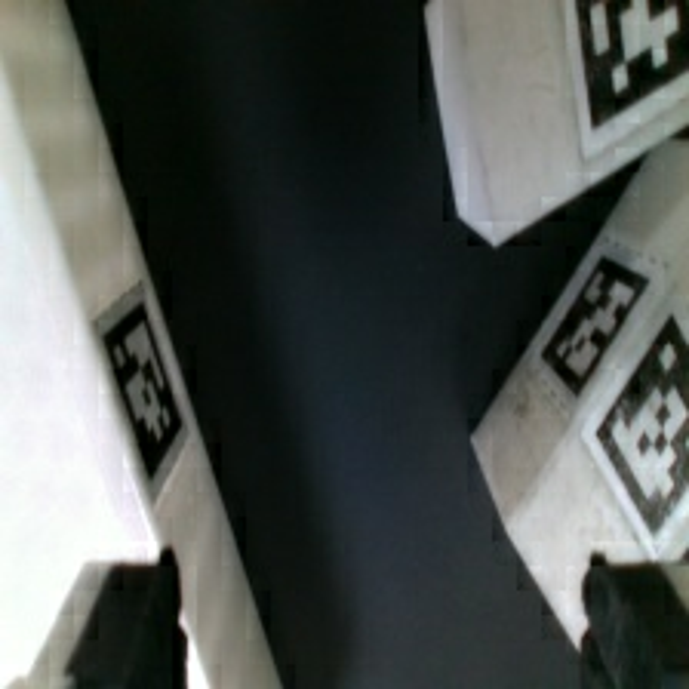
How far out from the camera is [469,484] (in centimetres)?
13.4

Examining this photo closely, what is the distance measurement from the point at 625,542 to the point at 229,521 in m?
0.097

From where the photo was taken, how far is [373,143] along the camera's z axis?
121mm

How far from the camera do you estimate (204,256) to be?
0.124 metres

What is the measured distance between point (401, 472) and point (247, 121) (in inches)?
2.58

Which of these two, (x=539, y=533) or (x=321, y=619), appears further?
(x=321, y=619)

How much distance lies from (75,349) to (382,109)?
7.5 cm

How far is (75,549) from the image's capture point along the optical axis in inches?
5.28

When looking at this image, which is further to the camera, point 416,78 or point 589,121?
point 416,78

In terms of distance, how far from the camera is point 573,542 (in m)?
0.102

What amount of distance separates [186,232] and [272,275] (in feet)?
0.073

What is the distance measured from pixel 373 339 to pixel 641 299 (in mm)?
60

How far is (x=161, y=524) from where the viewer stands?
10.7 centimetres

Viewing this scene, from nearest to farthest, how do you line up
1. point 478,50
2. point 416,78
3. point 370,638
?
point 478,50 → point 416,78 → point 370,638

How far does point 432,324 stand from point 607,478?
0.149ft

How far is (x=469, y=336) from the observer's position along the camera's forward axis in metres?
0.128

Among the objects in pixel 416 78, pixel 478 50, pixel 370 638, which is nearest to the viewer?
pixel 478 50

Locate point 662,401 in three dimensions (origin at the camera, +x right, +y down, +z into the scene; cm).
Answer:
(6.4, 0.7, 9.9)

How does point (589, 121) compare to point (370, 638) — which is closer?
point (589, 121)

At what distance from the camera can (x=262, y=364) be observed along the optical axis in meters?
0.128

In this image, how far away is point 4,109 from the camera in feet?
0.303

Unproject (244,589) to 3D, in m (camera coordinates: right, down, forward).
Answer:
(-0.029, 0.039, 0.134)

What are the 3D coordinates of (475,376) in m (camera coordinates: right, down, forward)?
(0.034, 0.006, 0.130)
